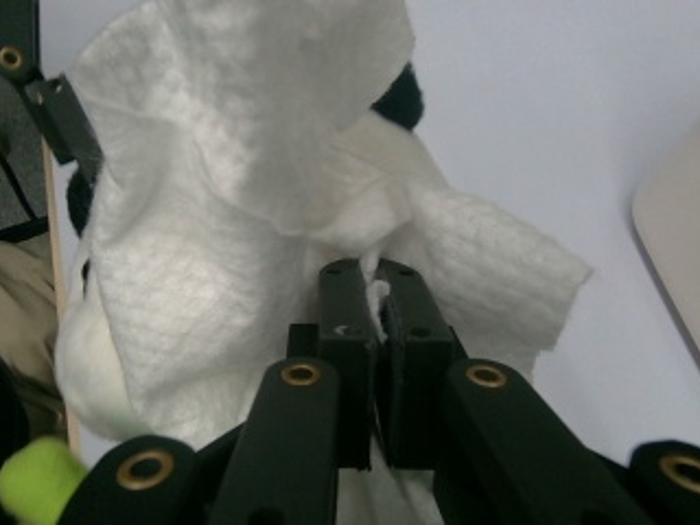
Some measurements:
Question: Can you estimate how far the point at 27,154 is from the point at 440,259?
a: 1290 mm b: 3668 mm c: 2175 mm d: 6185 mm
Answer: a

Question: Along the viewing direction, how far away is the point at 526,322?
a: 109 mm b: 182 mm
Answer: a

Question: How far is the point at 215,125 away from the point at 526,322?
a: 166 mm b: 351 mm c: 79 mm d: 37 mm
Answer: c

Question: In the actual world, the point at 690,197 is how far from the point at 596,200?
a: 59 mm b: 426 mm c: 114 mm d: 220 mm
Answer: a

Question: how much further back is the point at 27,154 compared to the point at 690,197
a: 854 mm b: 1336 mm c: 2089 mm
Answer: a

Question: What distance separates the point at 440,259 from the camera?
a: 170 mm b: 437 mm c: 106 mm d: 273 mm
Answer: c

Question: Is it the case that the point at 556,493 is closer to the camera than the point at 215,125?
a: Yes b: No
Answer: a

